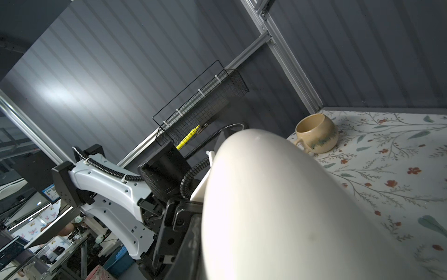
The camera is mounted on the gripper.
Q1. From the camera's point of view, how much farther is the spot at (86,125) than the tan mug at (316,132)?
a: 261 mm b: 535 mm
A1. a

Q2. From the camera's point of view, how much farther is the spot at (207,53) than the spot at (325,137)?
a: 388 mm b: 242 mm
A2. b

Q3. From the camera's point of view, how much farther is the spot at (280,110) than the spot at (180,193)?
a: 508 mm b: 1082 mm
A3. a

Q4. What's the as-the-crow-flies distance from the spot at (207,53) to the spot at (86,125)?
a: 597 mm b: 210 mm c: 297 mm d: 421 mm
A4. a

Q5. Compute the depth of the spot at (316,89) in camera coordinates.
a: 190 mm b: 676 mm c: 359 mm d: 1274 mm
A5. b

